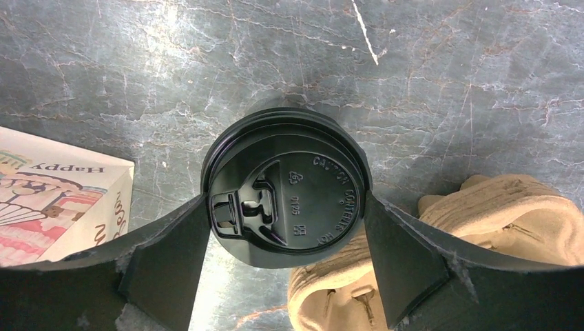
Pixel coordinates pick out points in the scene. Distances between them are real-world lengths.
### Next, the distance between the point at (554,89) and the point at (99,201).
Close to 34.4 centimetres.

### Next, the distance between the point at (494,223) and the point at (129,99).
Close to 27.2 centimetres.

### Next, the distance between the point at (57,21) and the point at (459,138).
Close to 31.1 centimetres.

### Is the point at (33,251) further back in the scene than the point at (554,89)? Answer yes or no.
No

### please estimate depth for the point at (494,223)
It's roughly 19.2 centimetres from the lens.

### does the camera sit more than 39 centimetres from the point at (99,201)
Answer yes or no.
No

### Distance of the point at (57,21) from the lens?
Looks like 20.2 centimetres.

